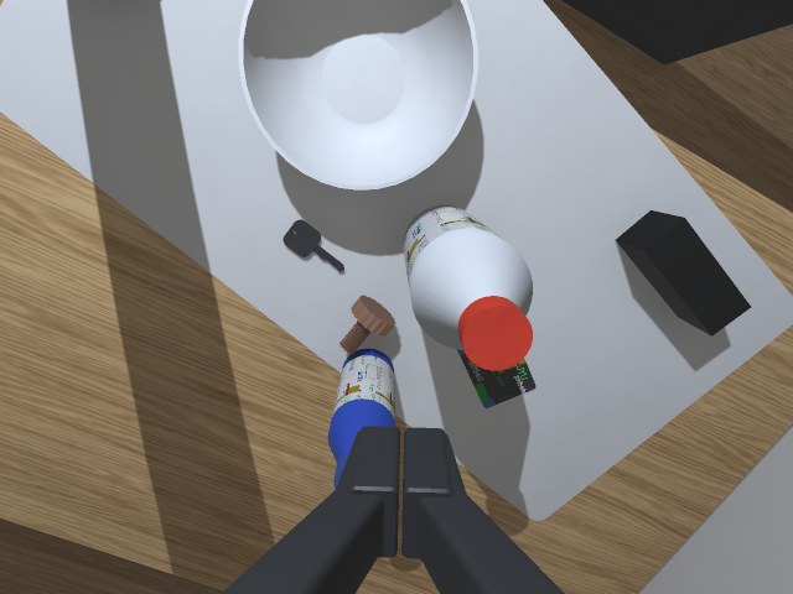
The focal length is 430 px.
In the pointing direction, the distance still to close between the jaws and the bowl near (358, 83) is 27.0cm.
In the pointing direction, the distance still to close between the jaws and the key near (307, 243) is 27.1cm.
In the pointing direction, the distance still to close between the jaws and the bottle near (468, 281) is 11.4cm.
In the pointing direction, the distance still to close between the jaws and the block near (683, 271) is 24.5cm.
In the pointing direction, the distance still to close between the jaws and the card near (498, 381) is 28.6cm.
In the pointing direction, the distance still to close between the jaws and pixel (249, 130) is 27.1cm.
